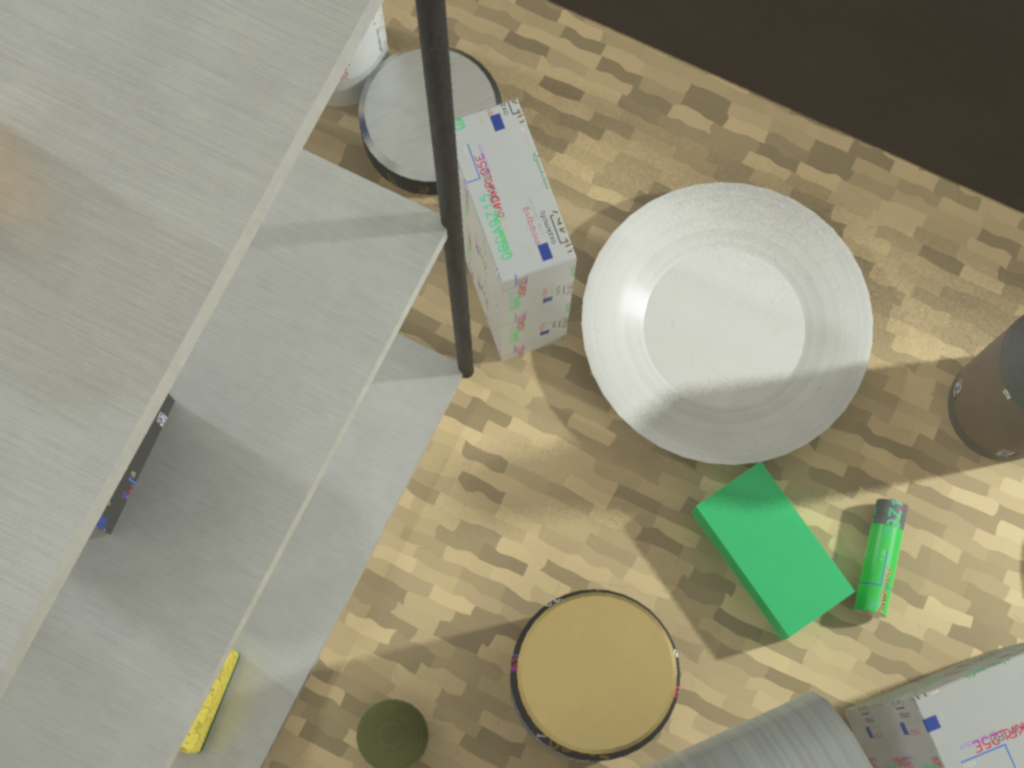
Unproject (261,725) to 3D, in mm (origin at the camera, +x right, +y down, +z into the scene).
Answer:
(-139, 189, 978)

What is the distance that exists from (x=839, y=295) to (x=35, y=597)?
2.214 feet

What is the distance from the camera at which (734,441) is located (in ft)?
3.315

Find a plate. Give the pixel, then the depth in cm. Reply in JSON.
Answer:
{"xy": [727, 323], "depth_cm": 103.6}

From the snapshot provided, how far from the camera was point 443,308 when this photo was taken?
104.1 cm

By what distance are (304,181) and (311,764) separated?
37.8 cm

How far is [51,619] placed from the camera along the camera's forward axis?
2.342ft

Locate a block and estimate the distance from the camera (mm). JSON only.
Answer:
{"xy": [772, 551], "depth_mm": 985}

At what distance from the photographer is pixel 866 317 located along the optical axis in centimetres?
102.2

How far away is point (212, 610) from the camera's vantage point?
71.5 cm

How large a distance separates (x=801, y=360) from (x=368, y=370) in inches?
14.67

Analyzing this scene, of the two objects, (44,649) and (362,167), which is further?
(362,167)

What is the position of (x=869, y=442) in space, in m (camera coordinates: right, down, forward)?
(0.207, 0.034, 1.025)

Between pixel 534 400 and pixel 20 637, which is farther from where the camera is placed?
pixel 534 400

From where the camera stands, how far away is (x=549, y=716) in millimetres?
879

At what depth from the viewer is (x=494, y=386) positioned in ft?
3.384

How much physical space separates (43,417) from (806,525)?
0.613 metres

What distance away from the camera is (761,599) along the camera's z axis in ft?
3.221

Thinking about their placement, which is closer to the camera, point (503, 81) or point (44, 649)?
point (44, 649)
